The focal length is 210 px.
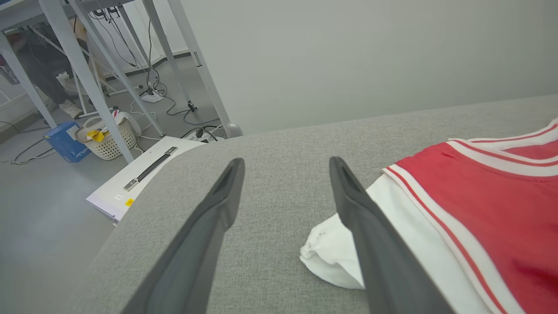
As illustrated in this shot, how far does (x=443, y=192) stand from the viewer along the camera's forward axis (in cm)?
18.5

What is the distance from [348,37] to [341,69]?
6.8 centimetres

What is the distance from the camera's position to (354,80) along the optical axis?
1.641 feet

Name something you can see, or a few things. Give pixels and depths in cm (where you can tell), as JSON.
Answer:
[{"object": "white basket", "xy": [108, 139]}, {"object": "blue box", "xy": [66, 142], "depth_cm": 99.7}, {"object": "flat white case", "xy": [144, 174], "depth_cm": 60.7}]

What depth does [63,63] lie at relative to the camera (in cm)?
141.7

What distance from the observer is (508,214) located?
0.510 ft

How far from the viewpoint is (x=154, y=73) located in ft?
5.984

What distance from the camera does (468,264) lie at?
13.9 cm

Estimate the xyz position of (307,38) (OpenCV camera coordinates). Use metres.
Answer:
(0.059, -0.237, 0.452)

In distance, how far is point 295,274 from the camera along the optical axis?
0.159 m

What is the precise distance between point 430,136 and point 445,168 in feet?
0.216

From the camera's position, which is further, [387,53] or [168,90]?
[168,90]

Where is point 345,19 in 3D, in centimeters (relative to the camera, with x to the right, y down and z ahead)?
(13.1, -26.1, 42.3)

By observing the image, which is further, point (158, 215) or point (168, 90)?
point (168, 90)

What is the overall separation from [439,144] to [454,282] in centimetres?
14.1

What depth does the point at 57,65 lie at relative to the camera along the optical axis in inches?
55.90

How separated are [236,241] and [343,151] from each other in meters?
0.157

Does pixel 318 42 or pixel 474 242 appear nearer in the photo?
pixel 474 242
